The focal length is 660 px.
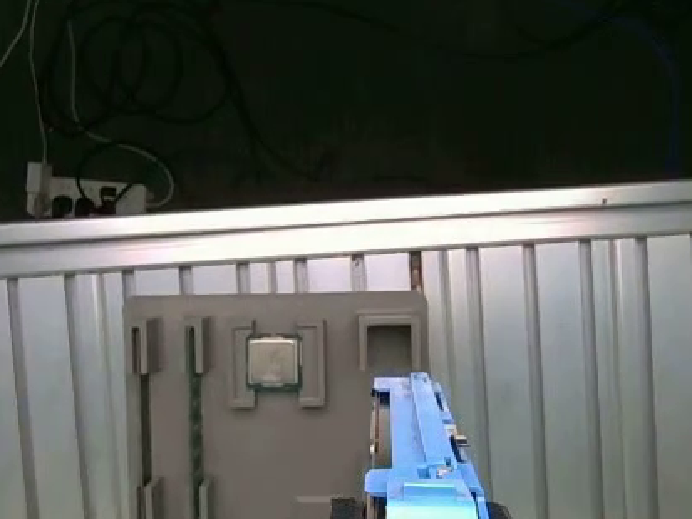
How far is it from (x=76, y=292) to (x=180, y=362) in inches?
3.59

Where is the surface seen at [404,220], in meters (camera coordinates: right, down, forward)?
(0.041, -0.027, 0.461)

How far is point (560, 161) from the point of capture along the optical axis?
4.211ft

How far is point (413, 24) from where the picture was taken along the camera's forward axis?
1.286 m

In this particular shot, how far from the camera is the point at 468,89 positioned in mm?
1285

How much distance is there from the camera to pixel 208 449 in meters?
0.455

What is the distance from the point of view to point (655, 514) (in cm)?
45.6

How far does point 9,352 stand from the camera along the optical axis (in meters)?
0.471

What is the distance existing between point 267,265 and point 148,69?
0.982m

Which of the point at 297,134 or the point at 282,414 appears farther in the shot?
the point at 297,134

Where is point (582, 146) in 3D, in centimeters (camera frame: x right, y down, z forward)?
(46.6, -22.2, 128.2)

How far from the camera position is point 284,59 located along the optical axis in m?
1.297

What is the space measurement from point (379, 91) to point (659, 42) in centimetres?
55.9

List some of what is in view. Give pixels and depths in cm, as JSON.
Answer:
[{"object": "disk", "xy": [413, 442], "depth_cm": 17.0}, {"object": "grey tray", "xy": [284, 491], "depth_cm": 45.6}, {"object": "ribbed table", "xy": [686, 365], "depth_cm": 45.4}]

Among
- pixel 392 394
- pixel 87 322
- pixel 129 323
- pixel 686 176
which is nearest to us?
pixel 392 394

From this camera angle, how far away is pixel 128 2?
1311 mm

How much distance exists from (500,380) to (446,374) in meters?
0.038

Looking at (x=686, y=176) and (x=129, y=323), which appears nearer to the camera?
(x=129, y=323)
